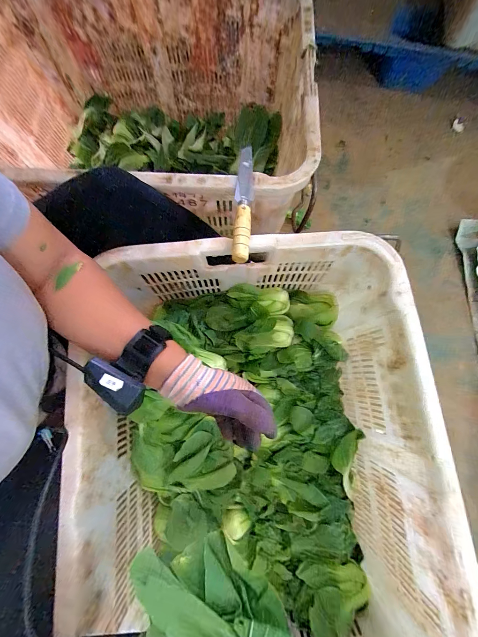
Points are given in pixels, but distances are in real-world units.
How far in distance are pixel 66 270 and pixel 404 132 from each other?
3.512 feet

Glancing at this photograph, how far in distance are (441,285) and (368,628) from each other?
779mm

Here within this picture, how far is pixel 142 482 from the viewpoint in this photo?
1.555ft

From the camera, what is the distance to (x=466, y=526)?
309mm

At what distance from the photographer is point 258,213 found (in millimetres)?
526

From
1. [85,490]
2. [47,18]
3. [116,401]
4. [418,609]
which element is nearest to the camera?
[116,401]

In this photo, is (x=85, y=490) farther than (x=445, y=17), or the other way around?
(x=445, y=17)

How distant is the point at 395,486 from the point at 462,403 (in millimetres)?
403

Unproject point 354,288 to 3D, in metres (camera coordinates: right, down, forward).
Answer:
(0.204, -0.053, 0.468)

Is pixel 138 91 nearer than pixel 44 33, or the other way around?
pixel 44 33

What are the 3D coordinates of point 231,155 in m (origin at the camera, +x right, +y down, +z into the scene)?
(-0.021, -0.446, 0.722)

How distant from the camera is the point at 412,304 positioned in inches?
14.42

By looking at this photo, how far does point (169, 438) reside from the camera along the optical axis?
1.587 feet

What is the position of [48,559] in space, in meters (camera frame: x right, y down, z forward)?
(-0.218, 0.275, 0.303)

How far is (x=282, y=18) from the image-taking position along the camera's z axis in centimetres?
52.2

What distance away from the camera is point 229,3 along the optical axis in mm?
516

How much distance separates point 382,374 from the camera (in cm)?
42.4

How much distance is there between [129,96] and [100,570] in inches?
39.46

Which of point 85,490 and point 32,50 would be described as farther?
point 32,50

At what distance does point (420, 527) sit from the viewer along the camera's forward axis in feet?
1.182

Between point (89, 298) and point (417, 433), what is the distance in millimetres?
451

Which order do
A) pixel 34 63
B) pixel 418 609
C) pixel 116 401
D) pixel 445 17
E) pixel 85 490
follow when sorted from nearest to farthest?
pixel 116 401 → pixel 85 490 → pixel 418 609 → pixel 34 63 → pixel 445 17

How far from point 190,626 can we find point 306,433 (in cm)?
31.3
